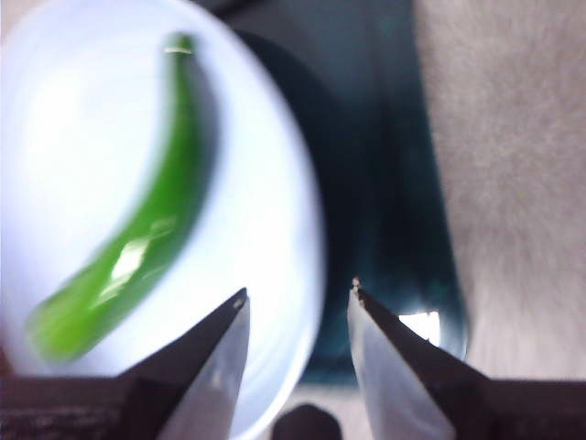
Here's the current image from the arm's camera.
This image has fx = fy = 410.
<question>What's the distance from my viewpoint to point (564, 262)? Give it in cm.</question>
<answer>about 12.6 centimeters</answer>
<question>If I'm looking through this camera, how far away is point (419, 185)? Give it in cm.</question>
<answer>about 13.9 centimeters</answer>
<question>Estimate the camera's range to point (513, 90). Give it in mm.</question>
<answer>about 125 millimeters</answer>
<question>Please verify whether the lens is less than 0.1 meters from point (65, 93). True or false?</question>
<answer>false</answer>
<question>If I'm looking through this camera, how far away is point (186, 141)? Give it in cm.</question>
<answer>about 16.2 centimeters</answer>
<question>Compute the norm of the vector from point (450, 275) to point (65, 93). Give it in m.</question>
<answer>about 0.201 meters</answer>
